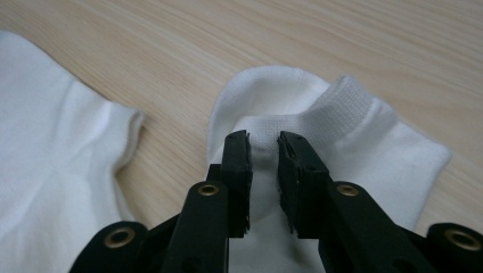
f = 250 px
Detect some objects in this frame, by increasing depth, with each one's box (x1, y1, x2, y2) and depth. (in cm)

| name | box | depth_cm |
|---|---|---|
| white cloth garment | [207, 66, 450, 273] | 11.8 |
| white cloth garment | [0, 32, 144, 273] | 12.4 |

